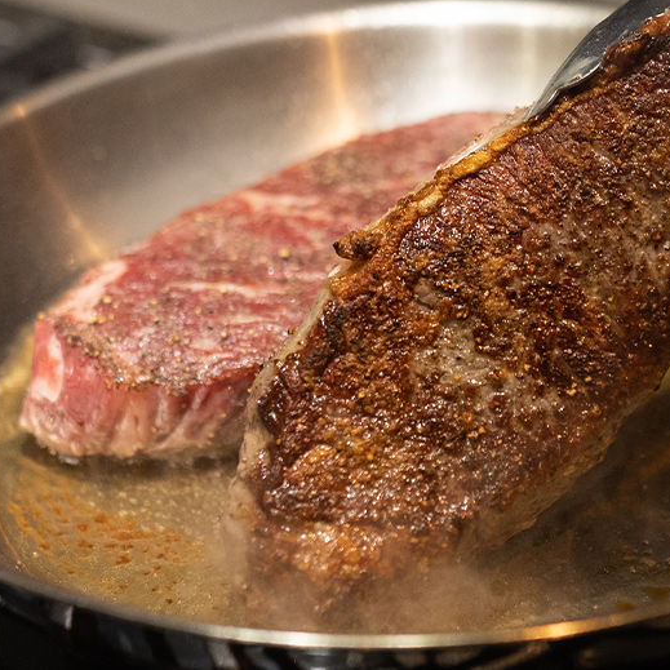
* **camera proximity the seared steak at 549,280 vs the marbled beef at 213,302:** seared steak
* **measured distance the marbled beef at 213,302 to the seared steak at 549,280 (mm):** 103
